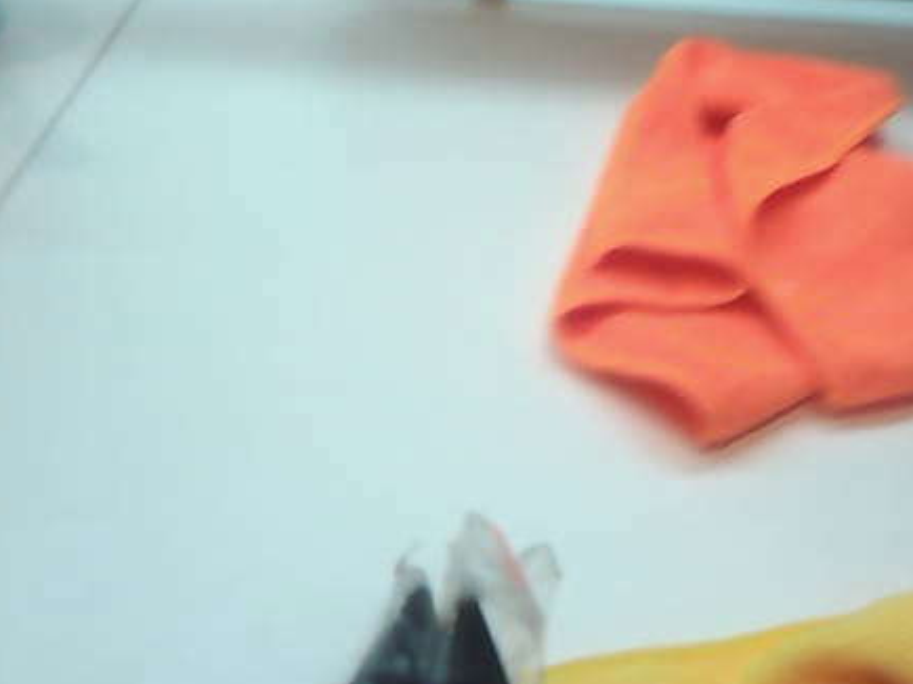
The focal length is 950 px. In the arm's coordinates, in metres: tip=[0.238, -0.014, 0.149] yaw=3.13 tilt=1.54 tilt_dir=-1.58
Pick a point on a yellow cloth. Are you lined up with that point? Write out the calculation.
Yellow cloth: pixel (893, 678)
Spot straight below the gripper: below the image
Error right in the image: about 0.092 m
Error up in the image: about 0.069 m
Image right, in the arm's axes = (cos(yaw), sin(yaw)) = (cos(3.13), sin(3.13)) = (-1.000, 0.012)
Image up, in the arm's axes = (-sin(yaw), cos(yaw)) = (-0.012, -1.000)
Move = error right * image right + error up * image up = 0.092 * (-1.000, 0.012) + 0.069 * (-0.012, -1.000) = (-0.093, -0.068) m
New position = tip + move = (0.238, -0.014) + (-0.093, -0.068) = (0.145, -0.082) m
Length of the move = sqrt((-0.093)^2 + (-0.068)^2) = 0.115 m
Lined up (within 0.02 m)? 0.115 >= 0.02, so no
